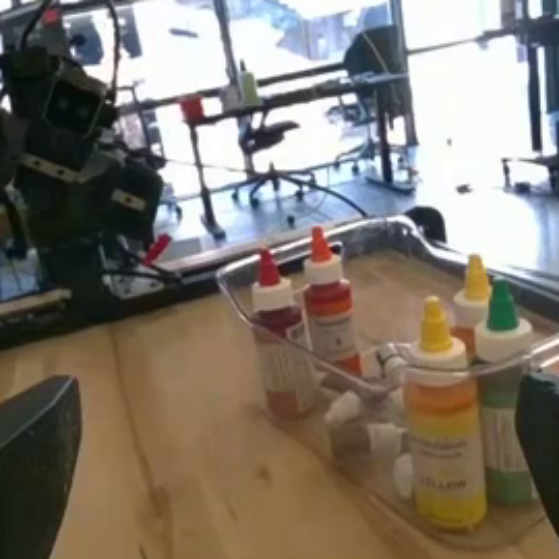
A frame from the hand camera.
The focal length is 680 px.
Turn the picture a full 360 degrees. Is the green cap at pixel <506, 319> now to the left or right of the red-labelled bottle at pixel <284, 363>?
right
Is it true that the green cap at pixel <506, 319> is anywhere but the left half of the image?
yes
